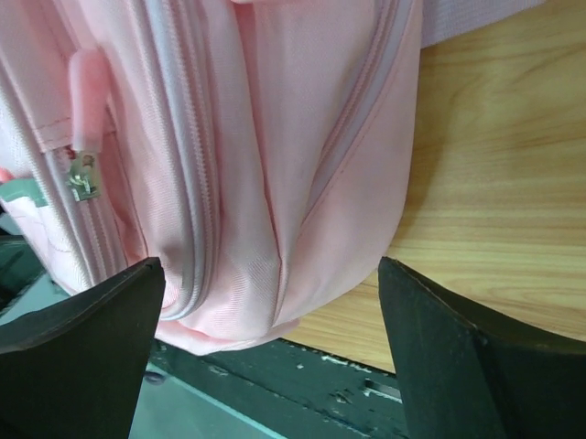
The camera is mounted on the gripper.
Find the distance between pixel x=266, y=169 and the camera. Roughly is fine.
~0.14 meters

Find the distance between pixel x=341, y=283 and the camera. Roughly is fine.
~0.20 meters

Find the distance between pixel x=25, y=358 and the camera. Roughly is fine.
~0.06 meters

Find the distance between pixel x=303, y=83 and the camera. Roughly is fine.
~0.13 meters

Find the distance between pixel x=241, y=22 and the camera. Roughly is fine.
~0.12 meters

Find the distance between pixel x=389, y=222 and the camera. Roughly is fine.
~0.20 meters

